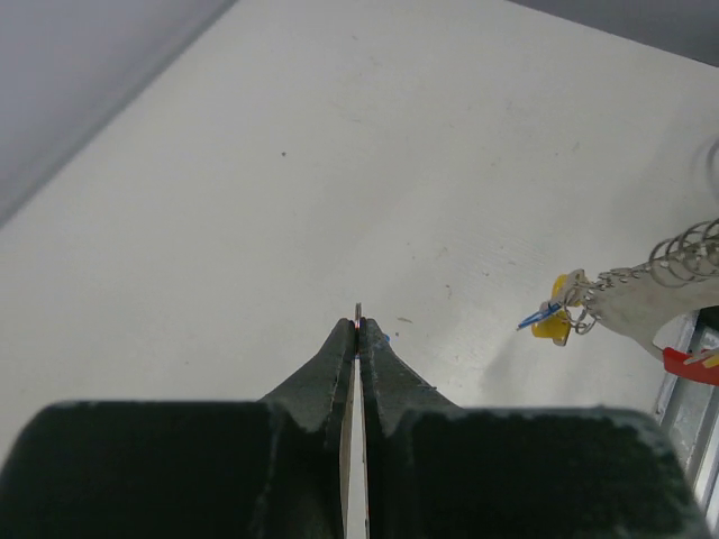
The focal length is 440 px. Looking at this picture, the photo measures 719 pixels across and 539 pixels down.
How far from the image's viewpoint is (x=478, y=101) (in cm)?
54.8

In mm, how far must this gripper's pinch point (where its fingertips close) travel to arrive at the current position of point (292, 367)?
295

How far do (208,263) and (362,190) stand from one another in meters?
0.190

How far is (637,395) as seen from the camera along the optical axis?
396mm

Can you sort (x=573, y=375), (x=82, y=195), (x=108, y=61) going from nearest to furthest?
(x=573, y=375), (x=82, y=195), (x=108, y=61)

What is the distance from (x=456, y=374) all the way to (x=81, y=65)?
57.6 cm

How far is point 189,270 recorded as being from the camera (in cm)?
47.9

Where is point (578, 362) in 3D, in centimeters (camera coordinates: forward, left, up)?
(41.1, -20.5, -8.3)

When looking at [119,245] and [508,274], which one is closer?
[508,274]

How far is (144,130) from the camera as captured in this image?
56.9 centimetres

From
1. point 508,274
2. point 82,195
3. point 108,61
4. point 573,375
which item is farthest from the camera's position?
point 108,61

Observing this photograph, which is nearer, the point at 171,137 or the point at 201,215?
the point at 201,215

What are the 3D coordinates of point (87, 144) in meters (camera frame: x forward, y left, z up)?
(0.568, 0.355, 0.169)

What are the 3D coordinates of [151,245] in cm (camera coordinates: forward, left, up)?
(49.6, 23.6, 3.2)

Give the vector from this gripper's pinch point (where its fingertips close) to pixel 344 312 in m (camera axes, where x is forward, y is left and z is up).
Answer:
(0.298, 0.016, -0.021)

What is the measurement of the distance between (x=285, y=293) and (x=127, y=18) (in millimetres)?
429

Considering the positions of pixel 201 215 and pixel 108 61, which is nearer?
pixel 201 215

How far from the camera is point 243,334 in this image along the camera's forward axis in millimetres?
445

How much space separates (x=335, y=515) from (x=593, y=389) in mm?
402

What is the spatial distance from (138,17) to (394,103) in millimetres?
359

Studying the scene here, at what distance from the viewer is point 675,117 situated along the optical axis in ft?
1.701

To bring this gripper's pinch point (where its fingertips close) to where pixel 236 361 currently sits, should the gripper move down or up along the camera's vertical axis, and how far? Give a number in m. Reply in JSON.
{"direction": "down", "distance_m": 0.068}

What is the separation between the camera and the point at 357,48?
0.601 m

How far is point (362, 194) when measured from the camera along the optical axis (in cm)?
50.3

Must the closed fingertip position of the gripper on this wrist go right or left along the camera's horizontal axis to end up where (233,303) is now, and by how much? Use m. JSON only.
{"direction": "left", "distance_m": 0.132}

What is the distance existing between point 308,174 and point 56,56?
32.7 cm

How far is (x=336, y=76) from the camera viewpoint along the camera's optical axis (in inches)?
22.93
